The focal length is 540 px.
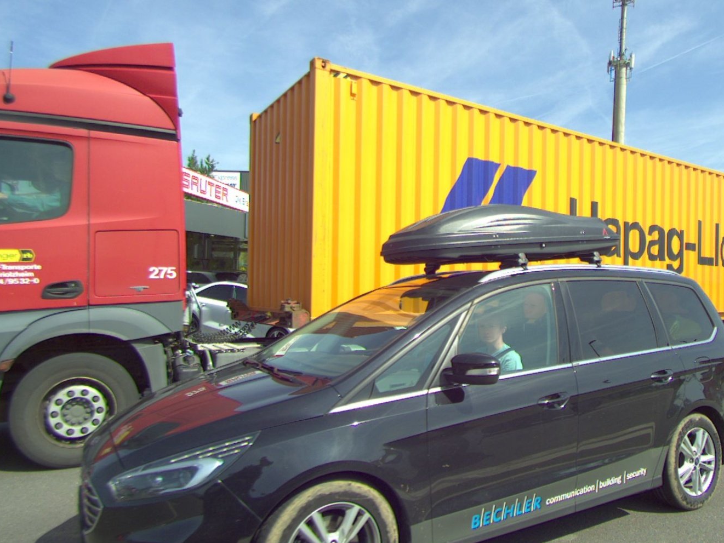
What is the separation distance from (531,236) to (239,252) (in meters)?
3.19

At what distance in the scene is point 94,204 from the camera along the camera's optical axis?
5277 millimetres

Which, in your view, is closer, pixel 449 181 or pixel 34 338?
pixel 34 338

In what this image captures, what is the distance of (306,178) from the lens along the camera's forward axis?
802 centimetres

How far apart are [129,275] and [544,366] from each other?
13.2ft

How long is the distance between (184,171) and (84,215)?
956 millimetres

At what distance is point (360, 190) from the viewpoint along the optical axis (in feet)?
21.2

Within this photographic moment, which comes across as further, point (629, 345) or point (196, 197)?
point (196, 197)

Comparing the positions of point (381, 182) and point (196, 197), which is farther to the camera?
point (381, 182)

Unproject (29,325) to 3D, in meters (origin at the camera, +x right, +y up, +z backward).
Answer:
(-2.84, -0.46, -5.01)

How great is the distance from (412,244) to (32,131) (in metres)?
3.94

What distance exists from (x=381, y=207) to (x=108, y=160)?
11.5 ft

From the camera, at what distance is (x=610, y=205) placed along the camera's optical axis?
8.53m

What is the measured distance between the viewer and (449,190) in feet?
22.8

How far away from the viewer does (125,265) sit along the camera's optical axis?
5.28m

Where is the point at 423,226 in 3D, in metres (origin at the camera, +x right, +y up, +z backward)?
(0.79, 0.55, -6.75)

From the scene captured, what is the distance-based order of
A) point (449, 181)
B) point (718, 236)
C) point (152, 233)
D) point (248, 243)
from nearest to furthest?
point (152, 233) → point (248, 243) → point (449, 181) → point (718, 236)

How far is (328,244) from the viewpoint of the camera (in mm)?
7238

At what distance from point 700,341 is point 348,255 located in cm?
409

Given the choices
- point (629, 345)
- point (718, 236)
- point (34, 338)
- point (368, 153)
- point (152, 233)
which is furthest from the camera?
point (718, 236)

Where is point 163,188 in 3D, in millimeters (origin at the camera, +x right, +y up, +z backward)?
(-1889, 763, -5489)

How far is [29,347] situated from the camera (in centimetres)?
493

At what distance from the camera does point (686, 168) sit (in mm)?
9611
